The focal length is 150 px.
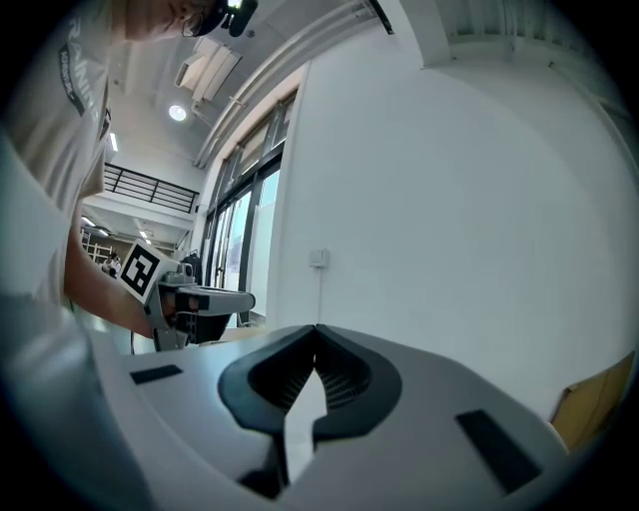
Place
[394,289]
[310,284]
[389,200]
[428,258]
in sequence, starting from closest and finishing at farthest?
[428,258]
[394,289]
[389,200]
[310,284]

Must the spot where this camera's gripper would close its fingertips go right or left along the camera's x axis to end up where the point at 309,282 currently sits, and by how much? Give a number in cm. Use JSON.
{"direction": "left", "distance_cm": 4.2}

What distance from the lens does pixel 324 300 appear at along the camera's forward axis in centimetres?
63.8

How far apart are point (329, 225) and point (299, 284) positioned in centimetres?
32.8

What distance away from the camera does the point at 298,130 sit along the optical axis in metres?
1.002

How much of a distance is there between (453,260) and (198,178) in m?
6.503

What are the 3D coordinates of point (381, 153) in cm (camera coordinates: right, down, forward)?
(27.4, -44.4, 56.2)

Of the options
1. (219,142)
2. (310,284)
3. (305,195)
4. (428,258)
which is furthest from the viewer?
(219,142)

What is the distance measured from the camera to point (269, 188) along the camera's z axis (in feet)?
5.881

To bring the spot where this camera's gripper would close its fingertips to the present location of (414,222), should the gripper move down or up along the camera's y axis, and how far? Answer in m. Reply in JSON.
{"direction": "up", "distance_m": 0.163}

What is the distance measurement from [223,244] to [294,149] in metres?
2.029

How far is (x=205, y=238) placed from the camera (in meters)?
3.406

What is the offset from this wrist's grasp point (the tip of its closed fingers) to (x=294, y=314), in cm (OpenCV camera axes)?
(-12.1, 25.5, 62.0)

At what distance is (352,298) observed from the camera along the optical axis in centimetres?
56.1

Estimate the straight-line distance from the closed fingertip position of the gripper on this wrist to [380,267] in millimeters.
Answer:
466

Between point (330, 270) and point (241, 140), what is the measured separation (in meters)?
4.503

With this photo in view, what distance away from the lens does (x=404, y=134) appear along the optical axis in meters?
0.501

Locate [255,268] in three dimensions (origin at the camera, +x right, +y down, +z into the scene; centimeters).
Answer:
(-73.2, 16.9, 163.6)

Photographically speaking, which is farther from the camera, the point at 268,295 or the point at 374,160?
the point at 268,295

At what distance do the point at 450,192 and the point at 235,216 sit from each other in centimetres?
263.4

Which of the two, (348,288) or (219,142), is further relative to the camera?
(219,142)

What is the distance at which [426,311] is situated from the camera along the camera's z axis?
0.397m

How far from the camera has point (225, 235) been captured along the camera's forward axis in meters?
2.303

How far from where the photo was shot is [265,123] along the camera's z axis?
268.6 centimetres

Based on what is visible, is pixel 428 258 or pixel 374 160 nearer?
pixel 428 258

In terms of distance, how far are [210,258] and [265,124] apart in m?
3.213

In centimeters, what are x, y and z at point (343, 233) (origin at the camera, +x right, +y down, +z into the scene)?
(10.4, -9.0, 63.0)
